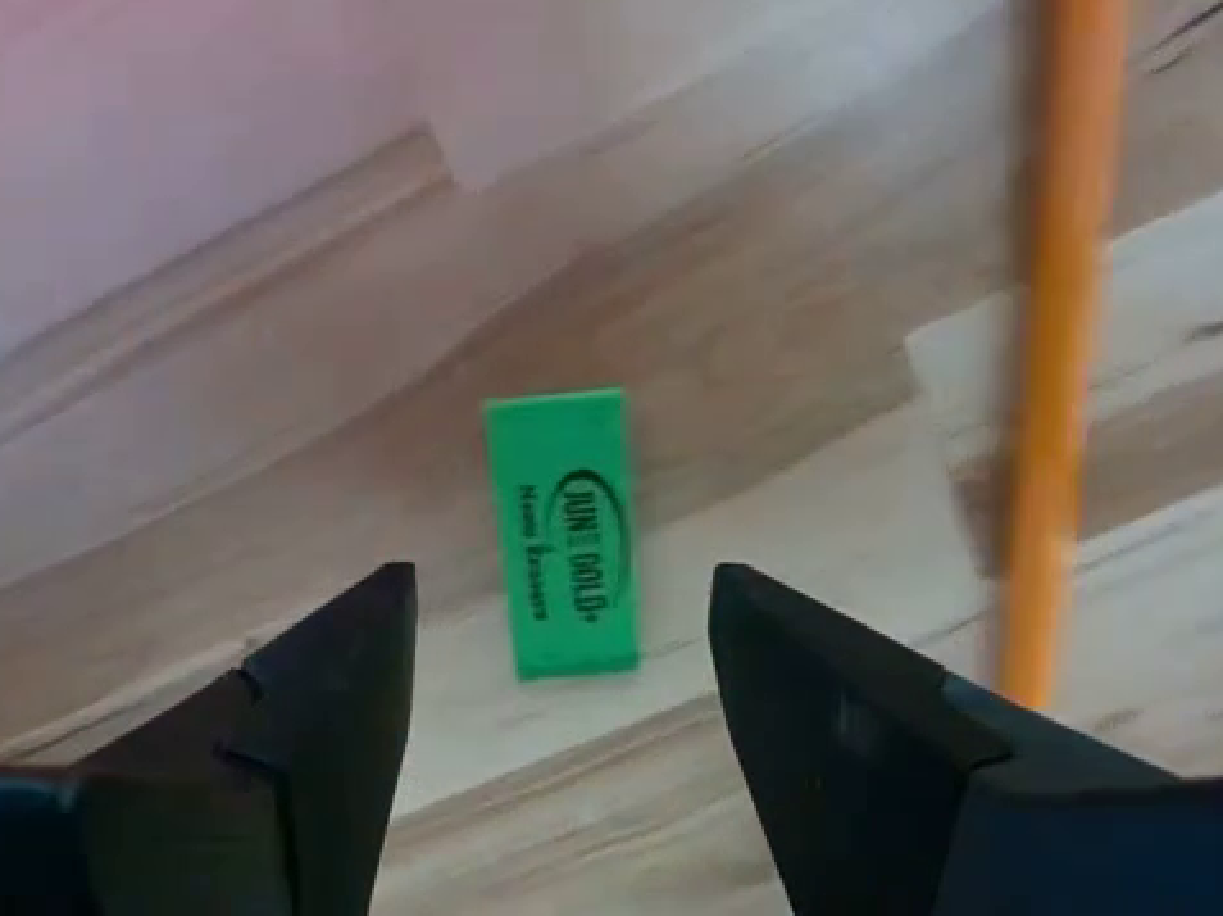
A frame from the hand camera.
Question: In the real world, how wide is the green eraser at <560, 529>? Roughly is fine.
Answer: 2 cm

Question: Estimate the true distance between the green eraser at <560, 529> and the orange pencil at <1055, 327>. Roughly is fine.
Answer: 8 cm

